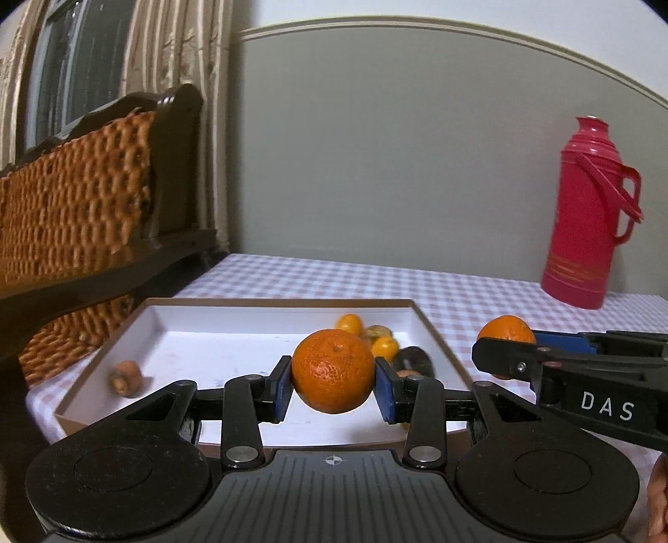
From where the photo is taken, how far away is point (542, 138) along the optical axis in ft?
1.623

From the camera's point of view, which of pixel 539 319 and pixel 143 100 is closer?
pixel 539 319

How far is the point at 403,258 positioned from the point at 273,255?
29.7 centimetres

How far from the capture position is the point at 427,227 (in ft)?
2.040

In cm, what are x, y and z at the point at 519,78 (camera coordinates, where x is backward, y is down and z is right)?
(-46.0, -44.5, 39.3)

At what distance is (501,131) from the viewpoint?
20.28 inches

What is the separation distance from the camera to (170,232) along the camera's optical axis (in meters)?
0.566

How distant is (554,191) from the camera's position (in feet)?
1.726

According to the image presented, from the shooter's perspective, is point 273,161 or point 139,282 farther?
point 273,161

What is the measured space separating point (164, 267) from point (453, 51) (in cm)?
70.9

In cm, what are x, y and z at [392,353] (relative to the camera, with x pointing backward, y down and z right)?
(-29.4, 6.3, 5.7)

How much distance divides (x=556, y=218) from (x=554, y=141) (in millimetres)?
179

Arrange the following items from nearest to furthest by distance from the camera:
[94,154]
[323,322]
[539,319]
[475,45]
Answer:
[323,322] → [539,319] → [475,45] → [94,154]

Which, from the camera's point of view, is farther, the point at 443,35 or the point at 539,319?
the point at 443,35

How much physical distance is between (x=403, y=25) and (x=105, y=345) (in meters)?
0.752

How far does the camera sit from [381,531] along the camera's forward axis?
0.132ft

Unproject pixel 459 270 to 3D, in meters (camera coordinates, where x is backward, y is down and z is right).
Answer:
(-0.637, -0.040, 0.272)

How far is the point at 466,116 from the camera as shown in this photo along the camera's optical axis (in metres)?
0.523

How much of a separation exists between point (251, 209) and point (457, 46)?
597 mm

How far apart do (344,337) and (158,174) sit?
57.0 cm

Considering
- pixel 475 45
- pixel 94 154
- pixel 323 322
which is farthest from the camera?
pixel 94 154

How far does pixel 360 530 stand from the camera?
0.133ft

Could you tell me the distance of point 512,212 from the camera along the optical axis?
22.33 inches
